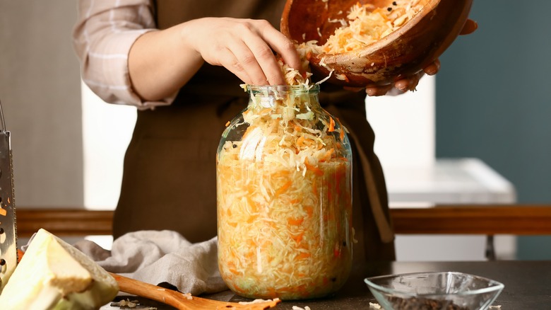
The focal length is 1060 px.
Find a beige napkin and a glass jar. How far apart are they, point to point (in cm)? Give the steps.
Beige napkin: pixel (162, 260), depth ≈ 129.1 cm
Glass jar: pixel (284, 197), depth ≈ 119.5 cm
Offset in the image plane ≈ 16.9 cm
Depth offset = 129.1 - 119.5 = 9.6 cm
Straight-line distance = √(offset in the image plane² + depth offset²) = √(16.9² + 9.6²) = 19.4 cm
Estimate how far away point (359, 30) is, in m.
1.336
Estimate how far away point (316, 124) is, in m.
1.232
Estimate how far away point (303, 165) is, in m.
1.188
